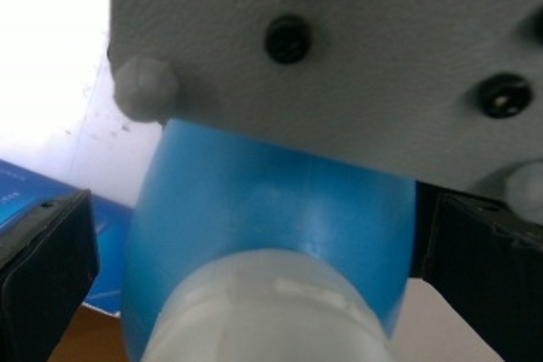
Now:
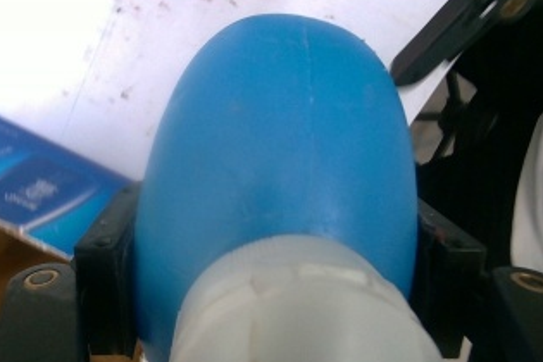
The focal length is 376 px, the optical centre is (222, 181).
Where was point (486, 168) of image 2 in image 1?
hidden
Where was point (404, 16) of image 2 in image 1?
hidden
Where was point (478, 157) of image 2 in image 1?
hidden
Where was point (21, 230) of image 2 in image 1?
hidden
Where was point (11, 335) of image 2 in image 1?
on the gripper
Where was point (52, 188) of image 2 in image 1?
hidden
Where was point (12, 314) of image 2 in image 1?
on the gripper
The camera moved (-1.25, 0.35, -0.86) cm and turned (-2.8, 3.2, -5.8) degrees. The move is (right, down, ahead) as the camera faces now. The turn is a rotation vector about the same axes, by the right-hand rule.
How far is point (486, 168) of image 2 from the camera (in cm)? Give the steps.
Same point in image 1: hidden, so can't triangulate
Depth by eye: about 50.9 cm
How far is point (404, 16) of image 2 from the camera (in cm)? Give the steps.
Same point in image 1: hidden, so can't triangulate
Depth by eye: about 33.6 cm
